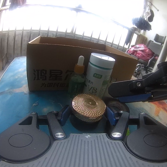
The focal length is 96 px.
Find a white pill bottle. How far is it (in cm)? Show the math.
Location: (99, 75)
Opposite edges: (86, 71), (109, 78)
Size in pixels = sqrt((109 - 86)^2 + (78 - 71)^2) = 24 px
Actual size ≈ 4.8 cm
Depth = focal length * actual size / size in pixels = 96 * 4.8 / 24 = 19.2 cm
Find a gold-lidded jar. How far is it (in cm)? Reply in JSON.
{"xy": [88, 106], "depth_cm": 13.0}
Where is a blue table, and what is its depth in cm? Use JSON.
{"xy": [14, 97], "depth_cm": 16.8}
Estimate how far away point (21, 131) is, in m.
0.056
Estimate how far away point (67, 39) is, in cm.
33.6
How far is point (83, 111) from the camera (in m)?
0.121
